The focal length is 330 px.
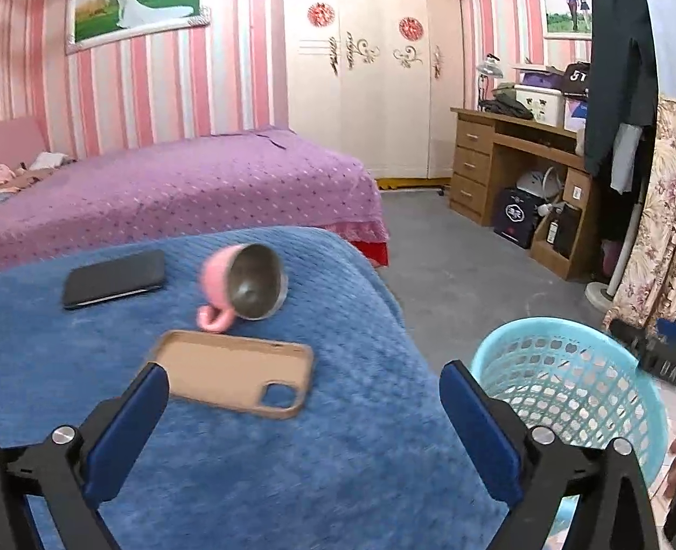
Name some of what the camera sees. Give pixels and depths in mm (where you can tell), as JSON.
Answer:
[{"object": "blue-blanketed worktop", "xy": [248, 496], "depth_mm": 173}, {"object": "dark phone", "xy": [114, 279], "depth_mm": 362}, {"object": "tipped pink cup", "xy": [248, 281], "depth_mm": 365}, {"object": "tan phone case", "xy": [233, 372], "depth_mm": 267}, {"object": "purple bed", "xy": [152, 199], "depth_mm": 898}, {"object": "basket", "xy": [646, 404]}]

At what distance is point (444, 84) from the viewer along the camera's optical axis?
2.40 meters

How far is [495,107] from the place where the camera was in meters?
1.77

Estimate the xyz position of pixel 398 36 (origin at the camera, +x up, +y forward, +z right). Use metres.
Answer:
(1.863, 2.106, 0.535)

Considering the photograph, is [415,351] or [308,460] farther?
[415,351]

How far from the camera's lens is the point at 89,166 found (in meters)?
1.56

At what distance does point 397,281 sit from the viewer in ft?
4.63

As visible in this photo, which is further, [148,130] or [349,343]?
[148,130]

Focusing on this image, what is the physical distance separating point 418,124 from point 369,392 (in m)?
2.69

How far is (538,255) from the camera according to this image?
161.6 centimetres

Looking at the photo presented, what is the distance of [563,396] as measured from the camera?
348 mm

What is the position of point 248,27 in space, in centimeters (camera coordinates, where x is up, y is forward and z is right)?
(212.9, 220.0, -70.1)

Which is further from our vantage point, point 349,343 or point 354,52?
point 354,52

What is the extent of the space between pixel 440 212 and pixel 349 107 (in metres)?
1.02

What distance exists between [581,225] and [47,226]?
2207 mm

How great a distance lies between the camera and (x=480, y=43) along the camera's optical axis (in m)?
2.15

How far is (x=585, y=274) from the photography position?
57.74 inches

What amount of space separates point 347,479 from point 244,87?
9.773 feet
